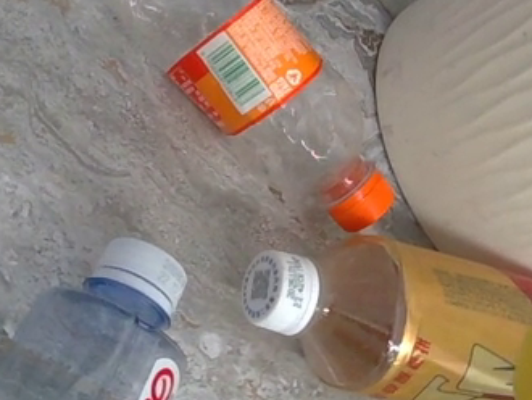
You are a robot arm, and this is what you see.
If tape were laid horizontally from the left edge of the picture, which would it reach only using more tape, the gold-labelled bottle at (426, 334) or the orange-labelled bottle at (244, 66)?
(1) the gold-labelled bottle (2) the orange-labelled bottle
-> 1
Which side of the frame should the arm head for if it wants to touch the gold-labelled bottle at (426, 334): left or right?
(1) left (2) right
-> 2
